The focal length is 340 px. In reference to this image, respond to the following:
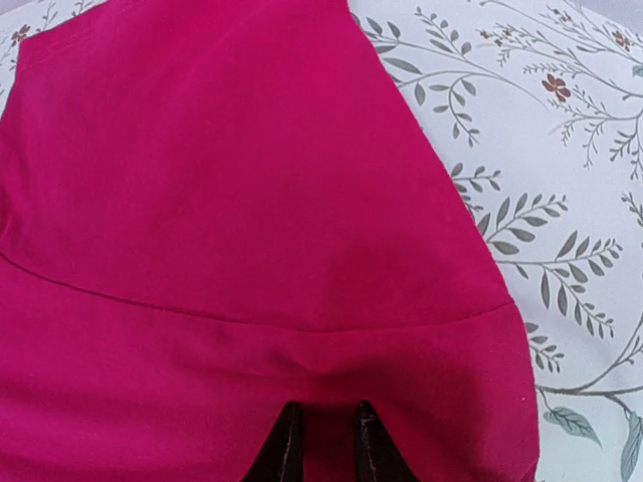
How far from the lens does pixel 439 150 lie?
11.1 cm

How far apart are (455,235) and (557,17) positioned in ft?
0.490

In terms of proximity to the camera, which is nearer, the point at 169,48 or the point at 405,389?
the point at 405,389

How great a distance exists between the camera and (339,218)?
0.099m

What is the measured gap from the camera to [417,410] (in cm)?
8.7

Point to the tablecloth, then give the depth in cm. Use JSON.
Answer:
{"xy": [563, 200], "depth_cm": 10.8}

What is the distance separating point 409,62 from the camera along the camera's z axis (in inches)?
4.61

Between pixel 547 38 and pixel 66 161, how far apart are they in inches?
8.67

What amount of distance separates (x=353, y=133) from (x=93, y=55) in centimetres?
12.0

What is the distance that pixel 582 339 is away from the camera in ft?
0.325

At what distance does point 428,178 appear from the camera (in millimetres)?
100

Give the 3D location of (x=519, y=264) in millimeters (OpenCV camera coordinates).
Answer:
(67, 9, 104)

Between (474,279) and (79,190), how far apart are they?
0.136 metres

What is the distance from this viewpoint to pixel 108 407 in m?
0.090

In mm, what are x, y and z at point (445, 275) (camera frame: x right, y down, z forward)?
(35, 10, 94)

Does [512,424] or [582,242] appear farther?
[582,242]

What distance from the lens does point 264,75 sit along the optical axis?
10.7 centimetres
